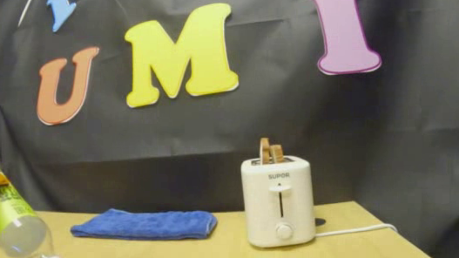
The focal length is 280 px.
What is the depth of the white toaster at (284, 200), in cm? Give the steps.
Actual span ≈ 12.2 cm
Opposite edges: (244, 204), (312, 198)
Span in the image = √((312 − 244)² + (204 − 198)²) = 68 px
Depth = focal length × actual span ÷ span in the image = 280 × 12.2 ÷ 68 = 50.2 cm
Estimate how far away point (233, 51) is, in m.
0.697
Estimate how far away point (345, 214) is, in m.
0.617
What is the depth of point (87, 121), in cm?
78.3
